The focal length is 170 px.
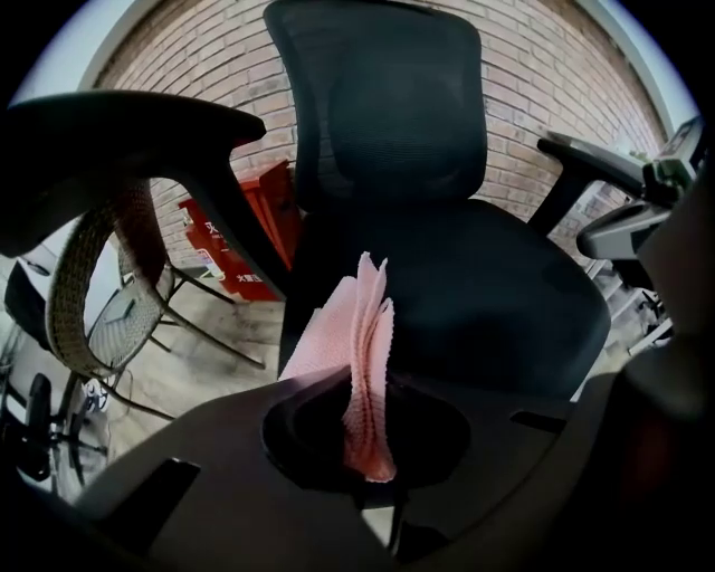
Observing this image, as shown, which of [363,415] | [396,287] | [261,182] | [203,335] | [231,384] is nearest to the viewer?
[363,415]

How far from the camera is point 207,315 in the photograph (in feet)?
2.360

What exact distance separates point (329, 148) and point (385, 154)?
119 mm

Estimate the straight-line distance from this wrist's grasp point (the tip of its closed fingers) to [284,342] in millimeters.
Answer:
87

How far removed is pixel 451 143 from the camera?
0.973 ft

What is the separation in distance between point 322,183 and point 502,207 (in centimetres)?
75.8

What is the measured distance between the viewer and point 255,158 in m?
0.471

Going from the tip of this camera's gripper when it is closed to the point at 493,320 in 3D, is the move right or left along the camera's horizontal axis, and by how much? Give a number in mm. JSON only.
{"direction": "right", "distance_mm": 151}

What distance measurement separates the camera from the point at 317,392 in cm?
6.7

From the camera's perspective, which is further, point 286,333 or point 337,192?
point 337,192

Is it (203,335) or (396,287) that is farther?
(203,335)

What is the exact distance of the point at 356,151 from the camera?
288 millimetres

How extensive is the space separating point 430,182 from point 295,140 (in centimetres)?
45.2

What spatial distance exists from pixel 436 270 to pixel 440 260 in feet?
0.080

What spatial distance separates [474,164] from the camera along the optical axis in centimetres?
32.9

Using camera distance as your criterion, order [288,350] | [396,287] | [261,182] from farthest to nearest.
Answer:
[261,182] > [396,287] > [288,350]

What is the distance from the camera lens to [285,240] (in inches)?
21.25

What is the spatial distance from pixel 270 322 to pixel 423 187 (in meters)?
0.761

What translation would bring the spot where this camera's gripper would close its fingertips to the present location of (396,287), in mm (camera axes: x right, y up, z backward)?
(40, 46, -92)

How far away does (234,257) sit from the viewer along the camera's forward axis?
56.6 cm

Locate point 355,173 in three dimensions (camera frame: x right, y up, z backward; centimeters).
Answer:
(-0.3, 22.7, -31.8)

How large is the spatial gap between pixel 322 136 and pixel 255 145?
400mm

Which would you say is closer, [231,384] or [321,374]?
[321,374]

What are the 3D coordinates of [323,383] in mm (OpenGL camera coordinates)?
(-16, -50, -74)

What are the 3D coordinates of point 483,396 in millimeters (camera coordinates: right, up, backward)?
(51, -46, -51)

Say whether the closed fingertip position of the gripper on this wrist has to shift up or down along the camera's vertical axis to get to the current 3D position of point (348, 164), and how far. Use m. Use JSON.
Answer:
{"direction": "up", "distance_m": 0.291}

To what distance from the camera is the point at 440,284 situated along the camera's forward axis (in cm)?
20.2
